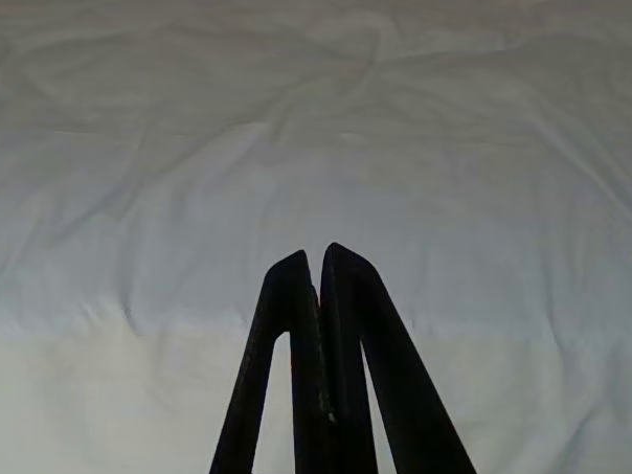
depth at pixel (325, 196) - 16.2 inches.
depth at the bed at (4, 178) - 16.6 inches.
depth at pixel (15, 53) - 21.7 inches.
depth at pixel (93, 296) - 14.7 inches.
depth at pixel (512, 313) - 14.9 inches.
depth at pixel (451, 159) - 17.4 inches.
